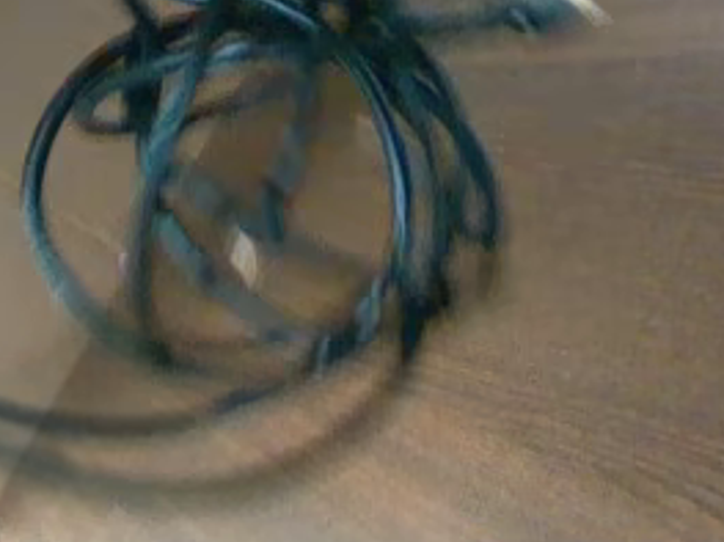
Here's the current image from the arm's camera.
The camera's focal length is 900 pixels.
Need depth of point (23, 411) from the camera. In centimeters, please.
Its depth is about 99.2 cm.
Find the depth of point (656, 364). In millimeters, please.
Looks like 494 mm.
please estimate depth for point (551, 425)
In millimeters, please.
I'd estimate 521 mm.
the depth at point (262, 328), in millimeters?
The camera is 782 mm from point (262, 328).
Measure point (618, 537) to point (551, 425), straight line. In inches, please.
3.2 in or so.
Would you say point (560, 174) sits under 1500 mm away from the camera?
Yes.
